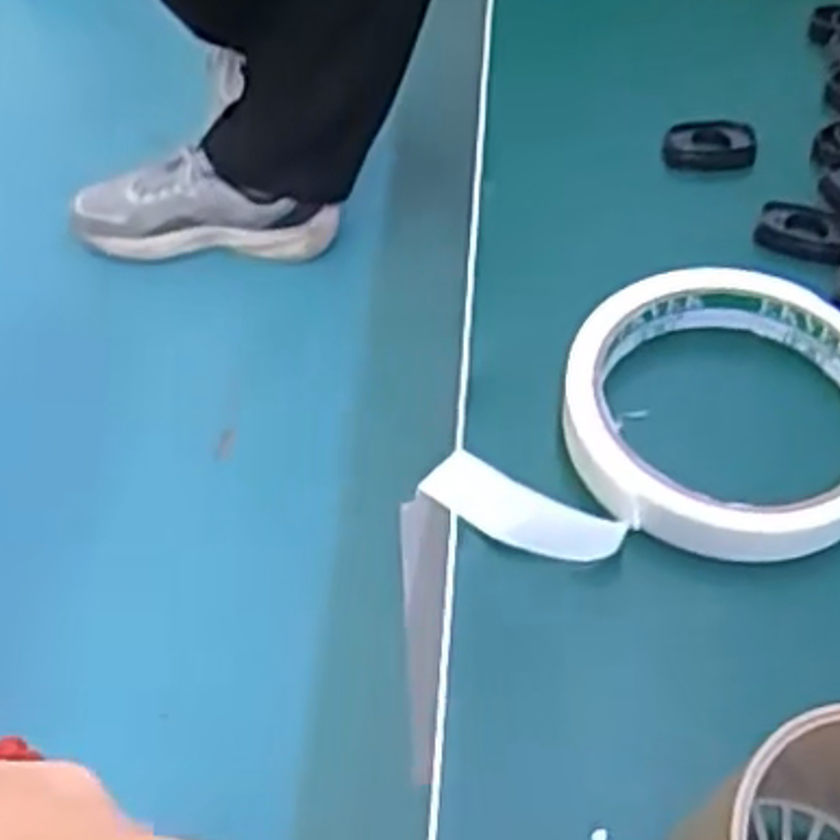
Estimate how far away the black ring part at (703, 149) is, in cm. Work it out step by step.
Edge pixels: (661, 146), (757, 146)
Actual span ≈ 3.4 cm
Span in pixels = 757 - 661 = 96 px
Focal length ≈ 1250 px
Depth = focal length × actual span / span in pixels = 1250 × 3.4 / 96 = 44.3 cm
